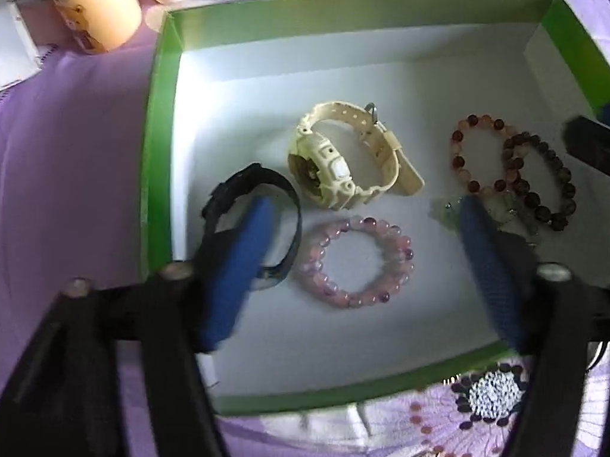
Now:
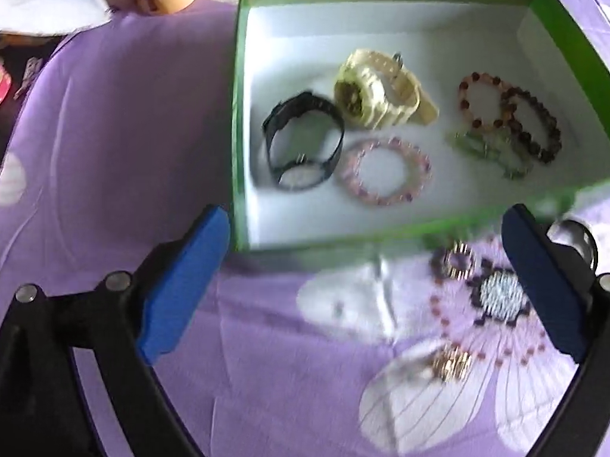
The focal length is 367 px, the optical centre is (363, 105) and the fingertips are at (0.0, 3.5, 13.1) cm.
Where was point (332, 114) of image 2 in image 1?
[287, 190]
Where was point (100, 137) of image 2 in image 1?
[39, 213]
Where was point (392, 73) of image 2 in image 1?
[364, 127]
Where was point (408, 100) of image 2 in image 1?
[385, 166]
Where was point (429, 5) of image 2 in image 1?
[414, 31]
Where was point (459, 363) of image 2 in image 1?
out of view
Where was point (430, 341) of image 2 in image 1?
[409, 449]
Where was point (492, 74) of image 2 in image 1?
[494, 115]
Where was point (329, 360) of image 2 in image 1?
out of view
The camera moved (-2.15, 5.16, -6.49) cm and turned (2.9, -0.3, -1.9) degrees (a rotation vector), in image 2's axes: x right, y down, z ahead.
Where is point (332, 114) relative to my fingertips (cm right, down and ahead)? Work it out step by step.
Match in image 1: (287, 190)
Lens distortion: small
Corrected for the turn = (287, 190) rotated by (-2.9, 0.3, 1.9) degrees = (285, 207)
Shift in y = 207 - 114 = 93 px
Pixels from centre = 207 - 105 = 102 px
Depth = (focal length * move down - pixels from centre * move ahead) / shift = (367 * 5.16 - 102 * (-6.49)) / 93 = (1893.72 - (-661.98)) / 93 = 2555.7 / 93 = 27.5 cm
Right of the camera = (x - centre x) * depth / focal length = (332 - 363) * 27.5 / 367 = -2.3 cm
Down from the camera = (y - centre y) * depth / focal length = (114 - 105) * 27.5 / 367 = 0.7 cm
Offset = (right, down, depth) - fingertips = (-2.3, 0.7, 27.5) - (0.0, 3.5, 13.1) = (-2.3, -2.8, 14.4) cm
Between the fingers? no
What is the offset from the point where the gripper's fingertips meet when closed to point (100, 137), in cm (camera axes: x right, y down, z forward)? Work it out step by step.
Match in image 1: (39, 213)
Lens distortion: too large to triangulate
Depth by eye ≈ 23.5 cm
Right of the camera ≈ -20.9 cm
Down from the camera ≈ 2.5 cm
Offset = (right, down, depth) - fingertips = (-20.9, 2.5, 23.5) - (0.0, 3.5, 13.1) = (-20.9, -1.0, 10.4) cm
Between the fingers? no
